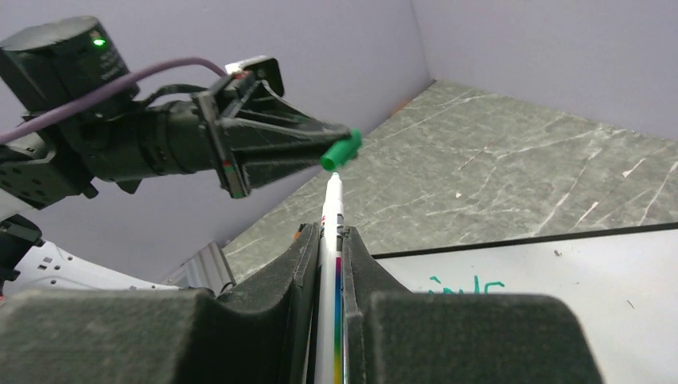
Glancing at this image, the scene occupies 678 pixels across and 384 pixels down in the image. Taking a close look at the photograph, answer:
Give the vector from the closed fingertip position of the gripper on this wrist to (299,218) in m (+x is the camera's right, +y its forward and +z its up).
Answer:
(-0.096, 0.623, -0.042)

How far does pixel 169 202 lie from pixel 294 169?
0.61m

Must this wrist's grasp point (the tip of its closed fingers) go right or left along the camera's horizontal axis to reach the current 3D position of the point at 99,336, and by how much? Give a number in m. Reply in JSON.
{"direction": "left", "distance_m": 0.016}

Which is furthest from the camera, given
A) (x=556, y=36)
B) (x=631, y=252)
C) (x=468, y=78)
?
(x=468, y=78)

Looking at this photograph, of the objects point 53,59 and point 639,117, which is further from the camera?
point 639,117

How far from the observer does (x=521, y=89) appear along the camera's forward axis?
72.4 centimetres

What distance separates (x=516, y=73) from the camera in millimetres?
709

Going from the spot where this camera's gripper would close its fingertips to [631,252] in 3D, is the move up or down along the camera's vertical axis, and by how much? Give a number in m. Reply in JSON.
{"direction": "down", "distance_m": 0.033}

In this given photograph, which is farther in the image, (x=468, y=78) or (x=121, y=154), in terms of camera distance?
(x=468, y=78)

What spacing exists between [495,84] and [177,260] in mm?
836

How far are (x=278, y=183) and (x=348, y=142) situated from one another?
644mm

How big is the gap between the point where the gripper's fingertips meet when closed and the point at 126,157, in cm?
20.1

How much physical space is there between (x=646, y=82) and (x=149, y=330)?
70.1cm

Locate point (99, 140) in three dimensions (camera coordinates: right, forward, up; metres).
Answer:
(-0.183, 0.256, 0.037)

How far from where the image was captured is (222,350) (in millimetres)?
42

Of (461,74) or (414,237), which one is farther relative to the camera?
(461,74)

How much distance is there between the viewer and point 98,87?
0.23 metres

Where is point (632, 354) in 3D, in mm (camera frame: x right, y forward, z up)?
(231, 276, -131)

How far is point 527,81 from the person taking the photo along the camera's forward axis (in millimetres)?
698

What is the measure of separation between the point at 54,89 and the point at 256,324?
26.0 cm

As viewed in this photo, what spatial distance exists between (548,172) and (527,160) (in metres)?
0.05

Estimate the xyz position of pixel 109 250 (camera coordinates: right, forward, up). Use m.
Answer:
(-0.497, 0.723, -0.127)

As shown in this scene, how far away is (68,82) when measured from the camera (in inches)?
8.64

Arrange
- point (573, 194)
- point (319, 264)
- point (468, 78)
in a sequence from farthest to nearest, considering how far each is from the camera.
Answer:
point (468, 78) > point (573, 194) > point (319, 264)

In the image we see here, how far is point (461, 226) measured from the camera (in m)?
0.59

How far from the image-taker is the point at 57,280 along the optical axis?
0.43 metres

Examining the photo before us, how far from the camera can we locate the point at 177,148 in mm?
259
